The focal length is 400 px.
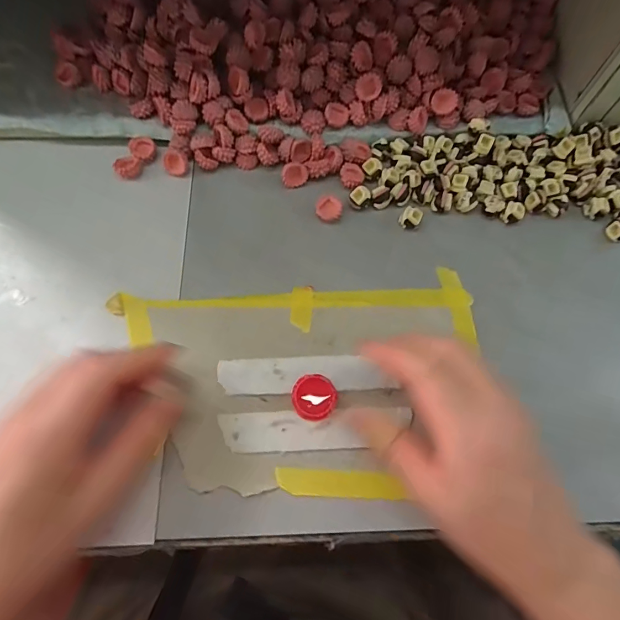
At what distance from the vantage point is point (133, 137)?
32.3 centimetres

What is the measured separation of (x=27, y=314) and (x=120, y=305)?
63 mm

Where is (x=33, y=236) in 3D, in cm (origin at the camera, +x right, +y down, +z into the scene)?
(-21.0, -5.6, 30.7)

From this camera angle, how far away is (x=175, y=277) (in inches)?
11.56

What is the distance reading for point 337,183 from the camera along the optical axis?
0.33m

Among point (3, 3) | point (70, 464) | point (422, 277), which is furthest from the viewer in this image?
point (3, 3)

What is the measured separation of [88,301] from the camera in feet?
0.93

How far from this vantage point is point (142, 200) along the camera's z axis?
0.32 m

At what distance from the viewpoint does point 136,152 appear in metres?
0.32

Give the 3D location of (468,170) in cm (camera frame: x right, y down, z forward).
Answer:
(12.8, -11.3, 32.6)

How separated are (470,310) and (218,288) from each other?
0.18 m

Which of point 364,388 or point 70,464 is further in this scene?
point 364,388

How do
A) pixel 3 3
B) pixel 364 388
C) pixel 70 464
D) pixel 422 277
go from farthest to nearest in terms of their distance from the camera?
pixel 3 3 → pixel 422 277 → pixel 364 388 → pixel 70 464

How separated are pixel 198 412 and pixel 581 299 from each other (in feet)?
0.95

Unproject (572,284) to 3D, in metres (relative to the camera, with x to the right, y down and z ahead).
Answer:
(0.201, -0.020, 0.308)

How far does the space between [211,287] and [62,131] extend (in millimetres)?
184

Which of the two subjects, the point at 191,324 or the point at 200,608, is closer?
the point at 191,324

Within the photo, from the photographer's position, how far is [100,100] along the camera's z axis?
336 mm

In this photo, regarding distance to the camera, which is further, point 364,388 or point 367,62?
point 367,62

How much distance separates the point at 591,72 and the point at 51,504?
0.45m

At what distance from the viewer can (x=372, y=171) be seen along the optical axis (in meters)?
0.32

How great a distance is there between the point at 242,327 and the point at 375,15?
0.28 m

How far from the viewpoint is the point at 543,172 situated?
326mm
